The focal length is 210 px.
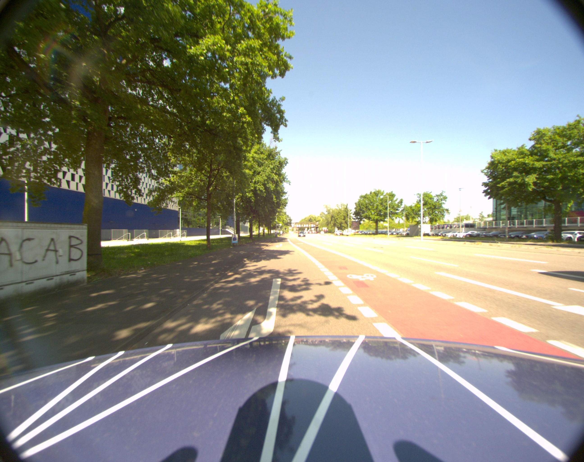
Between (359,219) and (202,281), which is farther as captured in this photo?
(359,219)

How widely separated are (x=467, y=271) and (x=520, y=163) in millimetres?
19313

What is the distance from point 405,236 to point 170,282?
158 ft

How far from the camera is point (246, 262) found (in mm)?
11233

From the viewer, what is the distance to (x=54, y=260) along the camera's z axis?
4.68m

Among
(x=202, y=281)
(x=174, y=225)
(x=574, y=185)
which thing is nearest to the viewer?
(x=202, y=281)

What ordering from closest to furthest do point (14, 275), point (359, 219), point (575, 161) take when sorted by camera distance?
point (14, 275)
point (575, 161)
point (359, 219)

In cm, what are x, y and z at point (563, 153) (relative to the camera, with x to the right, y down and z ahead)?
(2642, -775, 2005)

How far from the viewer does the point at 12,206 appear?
49.1ft

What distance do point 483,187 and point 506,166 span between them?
2.59 m

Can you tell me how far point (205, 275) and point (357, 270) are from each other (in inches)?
233

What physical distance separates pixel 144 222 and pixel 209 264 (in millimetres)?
25435

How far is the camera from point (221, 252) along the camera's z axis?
1585 centimetres

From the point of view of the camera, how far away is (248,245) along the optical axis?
2327cm

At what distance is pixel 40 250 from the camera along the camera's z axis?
4.41 meters

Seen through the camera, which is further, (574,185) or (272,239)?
(272,239)

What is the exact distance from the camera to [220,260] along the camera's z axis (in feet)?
37.8

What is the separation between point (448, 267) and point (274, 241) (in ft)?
88.4

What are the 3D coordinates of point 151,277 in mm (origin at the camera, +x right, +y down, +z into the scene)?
(-4828, 1515, 6988)

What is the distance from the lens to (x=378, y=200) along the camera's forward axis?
2283 inches

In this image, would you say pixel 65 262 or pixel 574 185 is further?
pixel 574 185

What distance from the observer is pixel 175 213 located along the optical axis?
36666mm

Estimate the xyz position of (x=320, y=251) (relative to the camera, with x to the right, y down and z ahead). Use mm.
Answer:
(2127, 1430, 16090)
